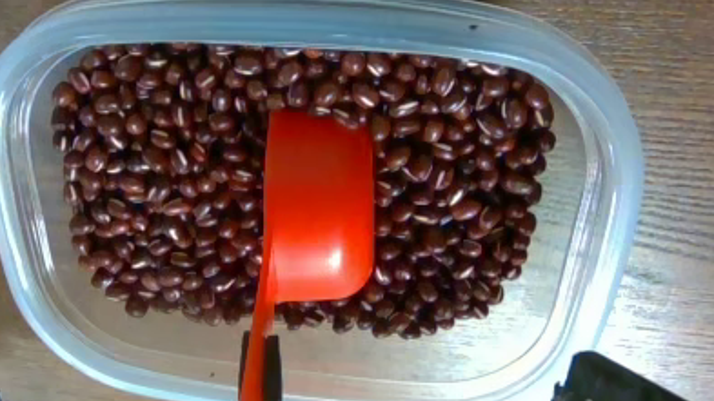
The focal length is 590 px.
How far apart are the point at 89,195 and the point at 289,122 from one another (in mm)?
63

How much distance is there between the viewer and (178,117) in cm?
15.3

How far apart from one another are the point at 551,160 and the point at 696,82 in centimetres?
7.1

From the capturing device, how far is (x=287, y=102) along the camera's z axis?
0.509 feet

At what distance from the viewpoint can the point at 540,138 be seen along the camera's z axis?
0.525 feet

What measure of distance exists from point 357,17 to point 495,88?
0.05 metres

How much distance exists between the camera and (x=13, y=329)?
0.27 meters

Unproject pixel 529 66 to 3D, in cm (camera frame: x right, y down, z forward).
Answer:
(3.5, -2.8, 12.6)

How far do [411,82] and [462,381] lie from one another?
0.287ft

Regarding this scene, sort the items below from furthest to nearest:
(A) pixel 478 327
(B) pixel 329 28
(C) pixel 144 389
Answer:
(A) pixel 478 327, (C) pixel 144 389, (B) pixel 329 28

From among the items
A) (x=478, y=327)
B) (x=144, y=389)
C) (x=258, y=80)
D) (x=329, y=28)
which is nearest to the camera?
(x=329, y=28)

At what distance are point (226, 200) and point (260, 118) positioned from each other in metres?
0.03

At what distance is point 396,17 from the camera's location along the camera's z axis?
0.401ft

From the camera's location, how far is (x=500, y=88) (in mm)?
153

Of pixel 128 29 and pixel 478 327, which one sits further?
pixel 478 327

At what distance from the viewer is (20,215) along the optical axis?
149 millimetres

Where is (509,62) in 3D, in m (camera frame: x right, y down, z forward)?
(0.031, -0.029, 0.125)

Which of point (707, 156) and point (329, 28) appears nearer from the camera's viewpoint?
point (329, 28)

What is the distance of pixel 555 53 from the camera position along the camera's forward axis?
126mm

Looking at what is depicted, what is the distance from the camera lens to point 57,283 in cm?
16.7

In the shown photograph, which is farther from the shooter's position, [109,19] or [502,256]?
[502,256]

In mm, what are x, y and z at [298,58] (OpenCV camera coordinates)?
(-15, -37, 150)

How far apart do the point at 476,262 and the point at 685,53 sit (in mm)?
95
